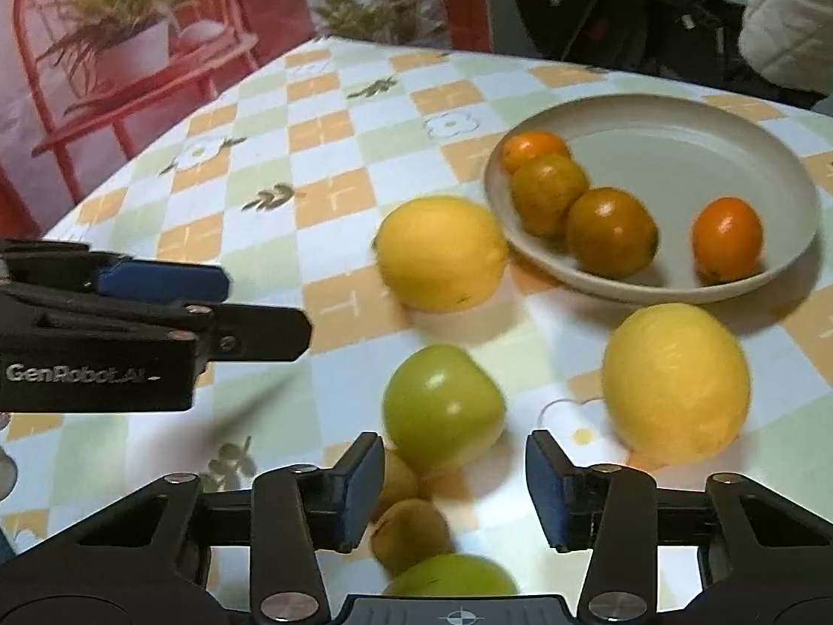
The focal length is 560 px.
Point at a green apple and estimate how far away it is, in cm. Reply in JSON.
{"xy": [441, 405], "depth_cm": 19.6}
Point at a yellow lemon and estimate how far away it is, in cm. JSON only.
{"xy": [673, 368], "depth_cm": 17.6}
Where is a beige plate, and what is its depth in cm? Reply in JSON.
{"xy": [673, 152], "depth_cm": 33.6}
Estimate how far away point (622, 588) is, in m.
0.061
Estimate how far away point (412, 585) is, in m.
0.155
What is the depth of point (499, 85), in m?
0.456
